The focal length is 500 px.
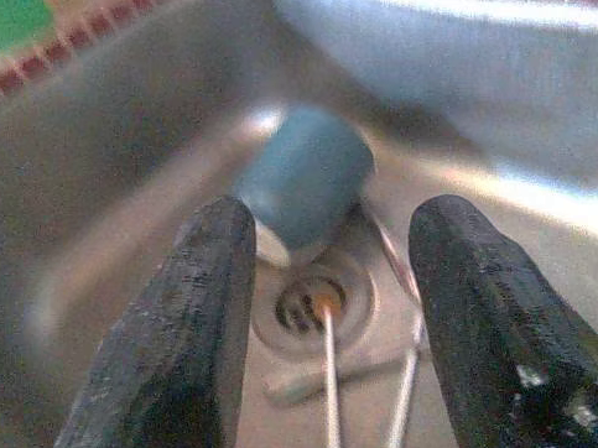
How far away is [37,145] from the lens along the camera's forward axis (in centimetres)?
34.5

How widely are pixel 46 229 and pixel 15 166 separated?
54 mm

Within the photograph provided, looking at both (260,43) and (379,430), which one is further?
(260,43)

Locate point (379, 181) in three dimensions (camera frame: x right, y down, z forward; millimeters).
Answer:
(60, -32, 374)

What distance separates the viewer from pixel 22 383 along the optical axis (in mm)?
330

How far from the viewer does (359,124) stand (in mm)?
383

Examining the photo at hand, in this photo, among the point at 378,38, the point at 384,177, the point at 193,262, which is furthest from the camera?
the point at 384,177

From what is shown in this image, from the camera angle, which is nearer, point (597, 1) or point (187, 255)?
point (187, 255)

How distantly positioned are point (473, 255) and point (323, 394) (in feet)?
0.797

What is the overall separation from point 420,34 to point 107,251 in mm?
278

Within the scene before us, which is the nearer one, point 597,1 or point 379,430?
point 597,1

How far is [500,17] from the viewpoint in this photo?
0.247 meters

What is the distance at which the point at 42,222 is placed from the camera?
36.8 cm

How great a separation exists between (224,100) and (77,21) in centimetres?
13.0

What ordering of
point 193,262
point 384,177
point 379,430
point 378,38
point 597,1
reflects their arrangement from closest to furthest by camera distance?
point 193,262 < point 597,1 < point 379,430 < point 378,38 < point 384,177

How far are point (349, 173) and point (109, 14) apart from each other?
207 millimetres

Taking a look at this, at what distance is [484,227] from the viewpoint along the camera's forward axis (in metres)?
0.084

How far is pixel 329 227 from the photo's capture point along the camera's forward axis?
0.341 m

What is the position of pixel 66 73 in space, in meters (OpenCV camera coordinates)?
(-0.163, -0.105, 0.343)

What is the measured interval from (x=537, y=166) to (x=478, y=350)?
0.881ft

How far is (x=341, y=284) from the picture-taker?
340 millimetres

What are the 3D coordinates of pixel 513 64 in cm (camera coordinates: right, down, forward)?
(11.5, -8.5, 26.2)

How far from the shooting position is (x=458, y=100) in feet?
1.010
